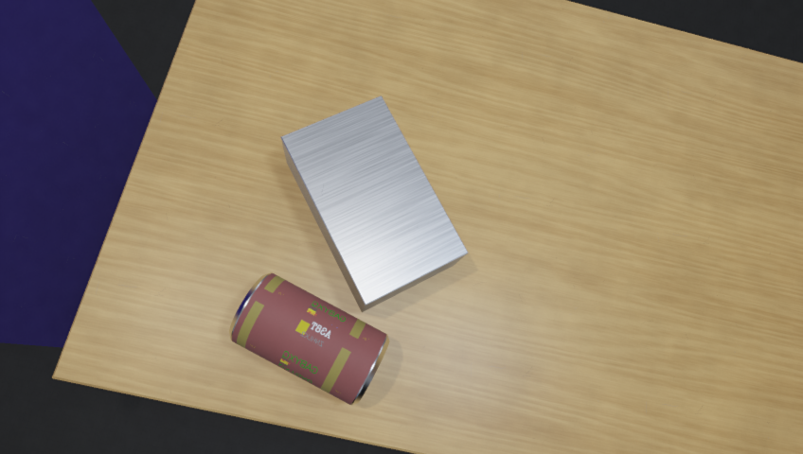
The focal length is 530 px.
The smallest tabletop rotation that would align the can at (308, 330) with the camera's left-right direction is 27 deg.
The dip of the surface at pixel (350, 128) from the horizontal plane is 0 deg.
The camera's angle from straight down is 17 deg.
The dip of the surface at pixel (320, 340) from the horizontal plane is 1 deg.
